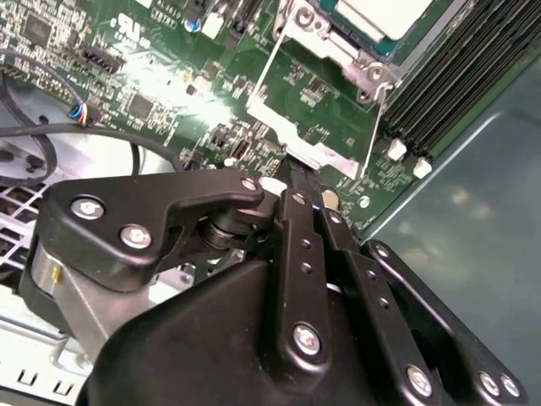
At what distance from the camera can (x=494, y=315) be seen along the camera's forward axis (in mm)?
188

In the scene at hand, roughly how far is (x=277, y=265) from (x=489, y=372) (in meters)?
0.060

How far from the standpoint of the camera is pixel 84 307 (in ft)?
0.211

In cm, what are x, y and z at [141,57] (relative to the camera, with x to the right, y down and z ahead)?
(-6.6, -7.4, 17.3)

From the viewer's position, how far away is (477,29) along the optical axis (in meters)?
0.166

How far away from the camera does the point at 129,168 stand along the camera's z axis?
22.0 cm

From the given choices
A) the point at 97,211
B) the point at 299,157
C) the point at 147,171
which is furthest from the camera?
the point at 147,171

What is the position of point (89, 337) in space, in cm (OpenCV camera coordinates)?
(-3.5, 2.6, 6.5)

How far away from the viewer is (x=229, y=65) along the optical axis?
0.176 m

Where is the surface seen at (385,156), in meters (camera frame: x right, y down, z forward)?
(0.070, -0.027, 0.202)

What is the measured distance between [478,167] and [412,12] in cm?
8.6

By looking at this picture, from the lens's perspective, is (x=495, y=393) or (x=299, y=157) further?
(x=299, y=157)

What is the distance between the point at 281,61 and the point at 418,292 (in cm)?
13.0

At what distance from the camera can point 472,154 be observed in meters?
0.185

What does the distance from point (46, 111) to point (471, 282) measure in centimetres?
25.8

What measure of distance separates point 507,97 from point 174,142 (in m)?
0.188

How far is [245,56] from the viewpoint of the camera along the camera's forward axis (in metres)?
0.173

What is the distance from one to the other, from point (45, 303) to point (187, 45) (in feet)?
0.459

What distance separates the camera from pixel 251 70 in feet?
0.581

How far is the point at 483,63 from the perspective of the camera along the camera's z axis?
6.86 inches

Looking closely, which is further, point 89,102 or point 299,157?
point 89,102

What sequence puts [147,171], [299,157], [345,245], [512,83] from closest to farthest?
[345,245] < [299,157] < [512,83] < [147,171]
